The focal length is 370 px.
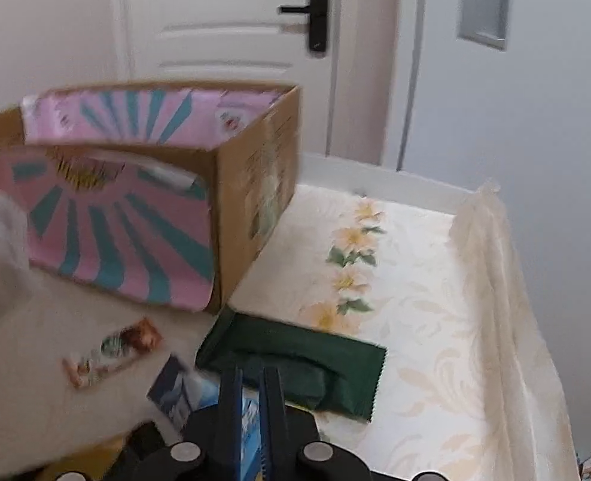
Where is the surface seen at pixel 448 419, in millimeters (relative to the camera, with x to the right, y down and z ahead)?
(82, 88, 161)

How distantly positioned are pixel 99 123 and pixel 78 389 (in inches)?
11.92

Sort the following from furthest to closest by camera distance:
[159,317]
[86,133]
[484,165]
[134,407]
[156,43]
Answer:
[156,43] > [86,133] > [484,165] > [159,317] > [134,407]

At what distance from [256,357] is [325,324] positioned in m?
0.054

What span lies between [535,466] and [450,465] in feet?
0.145

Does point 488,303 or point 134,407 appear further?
point 488,303

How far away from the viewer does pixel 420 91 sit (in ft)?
1.003

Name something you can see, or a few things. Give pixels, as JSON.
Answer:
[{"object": "blue packet", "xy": [187, 393]}]

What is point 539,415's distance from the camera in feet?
0.405

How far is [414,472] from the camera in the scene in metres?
0.137

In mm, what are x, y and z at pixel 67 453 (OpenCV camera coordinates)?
(-103, 96, 123)

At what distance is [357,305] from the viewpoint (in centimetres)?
22.9

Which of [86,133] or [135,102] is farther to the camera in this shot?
[86,133]

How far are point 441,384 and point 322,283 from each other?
0.102 metres

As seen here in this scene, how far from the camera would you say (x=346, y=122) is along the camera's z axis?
1.110 m

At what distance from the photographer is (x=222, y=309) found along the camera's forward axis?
209 millimetres

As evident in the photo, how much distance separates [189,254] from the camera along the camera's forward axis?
189 millimetres

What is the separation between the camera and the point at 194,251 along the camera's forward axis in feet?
0.610
